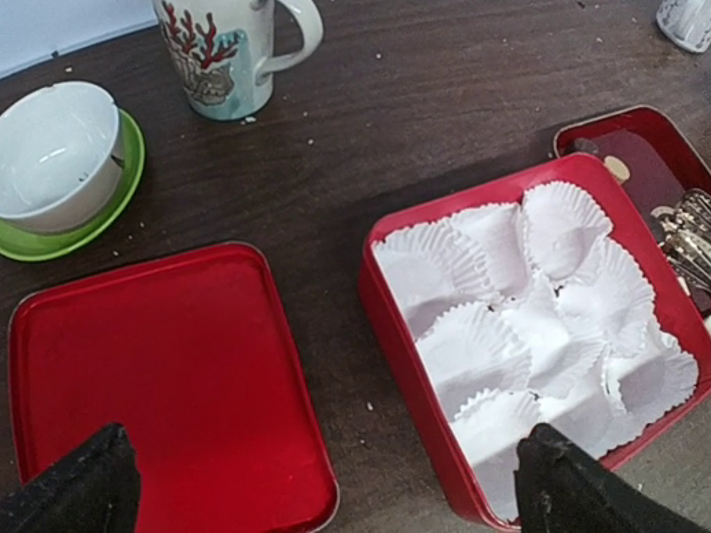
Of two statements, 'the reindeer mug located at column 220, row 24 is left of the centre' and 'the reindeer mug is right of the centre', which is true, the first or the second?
The first
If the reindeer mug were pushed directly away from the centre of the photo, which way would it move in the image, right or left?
Left
